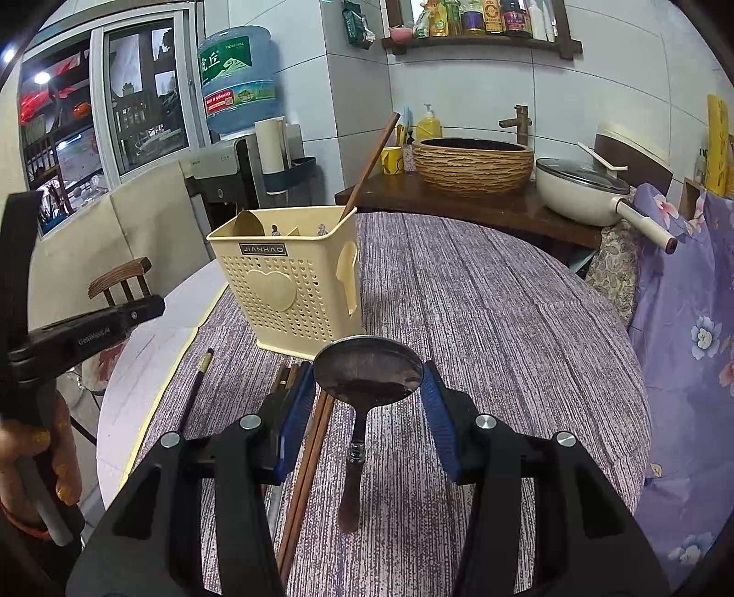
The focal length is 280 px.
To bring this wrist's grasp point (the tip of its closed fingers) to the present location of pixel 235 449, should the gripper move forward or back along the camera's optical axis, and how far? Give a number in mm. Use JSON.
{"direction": "back", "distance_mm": 67}

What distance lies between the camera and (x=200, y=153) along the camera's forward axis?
74.7 centimetres

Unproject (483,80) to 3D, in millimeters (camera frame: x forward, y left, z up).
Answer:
(753, -429, 801)

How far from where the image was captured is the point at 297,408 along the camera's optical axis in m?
0.089

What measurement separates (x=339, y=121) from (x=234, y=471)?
95.4 centimetres

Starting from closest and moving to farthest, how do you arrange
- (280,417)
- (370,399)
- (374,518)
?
(280,417)
(370,399)
(374,518)

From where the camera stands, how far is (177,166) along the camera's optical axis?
789 mm

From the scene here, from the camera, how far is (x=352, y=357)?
114 mm

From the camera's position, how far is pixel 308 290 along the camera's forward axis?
0.244m

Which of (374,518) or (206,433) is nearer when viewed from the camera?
(374,518)

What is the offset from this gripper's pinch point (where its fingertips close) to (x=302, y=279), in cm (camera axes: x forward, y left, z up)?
(10.8, 5.7, 5.1)

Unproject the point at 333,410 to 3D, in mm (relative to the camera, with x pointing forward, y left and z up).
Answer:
(256, 33, -109)

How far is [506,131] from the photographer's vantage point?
2.731 feet

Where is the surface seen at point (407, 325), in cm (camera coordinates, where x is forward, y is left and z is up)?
(33.9, -4.7, -3.5)

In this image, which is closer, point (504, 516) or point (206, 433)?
point (504, 516)

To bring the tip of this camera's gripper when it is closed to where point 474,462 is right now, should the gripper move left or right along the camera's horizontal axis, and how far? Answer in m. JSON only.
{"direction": "right", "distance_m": 0.028}

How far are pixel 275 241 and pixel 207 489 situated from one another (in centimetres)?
23.9

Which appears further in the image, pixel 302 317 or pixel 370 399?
pixel 302 317

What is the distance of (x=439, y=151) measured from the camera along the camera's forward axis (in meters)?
0.647

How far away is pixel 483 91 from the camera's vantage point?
0.783 meters

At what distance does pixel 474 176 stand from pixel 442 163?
0.290 feet

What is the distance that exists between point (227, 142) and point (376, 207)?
0.505m

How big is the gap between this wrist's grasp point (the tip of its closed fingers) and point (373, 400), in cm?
1.4

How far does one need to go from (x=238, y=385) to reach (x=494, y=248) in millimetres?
463

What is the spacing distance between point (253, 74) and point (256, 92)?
6.7 centimetres

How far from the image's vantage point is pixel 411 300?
37.7 cm

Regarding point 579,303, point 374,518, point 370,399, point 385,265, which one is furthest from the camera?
point 385,265
